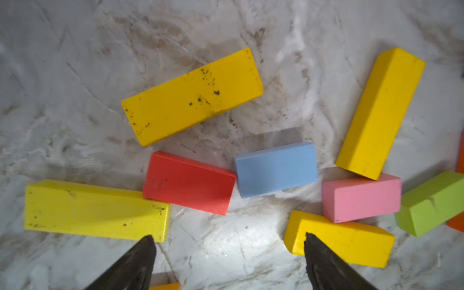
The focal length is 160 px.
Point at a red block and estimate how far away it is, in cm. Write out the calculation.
Location: (182, 181)
Edges: (147, 173), (231, 193)
Apparent span = √((231 − 147)² + (193 − 173)²) = 86 px
True span ≈ 6.0 cm
Distance = focal length × true span / apparent span = 160 × 6.0 / 86 = 11.2 cm
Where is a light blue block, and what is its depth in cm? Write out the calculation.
Location: (274, 169)
Edges: (237, 177), (316, 161)
Apparent span = √((316 − 237)² + (177 − 161)²) = 81 px
True span ≈ 6.2 cm
Distance = focal length × true span / apparent span = 160 × 6.2 / 81 = 12.2 cm
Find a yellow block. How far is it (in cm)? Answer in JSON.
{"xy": [398, 68], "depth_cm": 12.4}
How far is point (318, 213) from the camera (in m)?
0.15
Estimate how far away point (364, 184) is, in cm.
13.2
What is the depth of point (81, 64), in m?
0.11
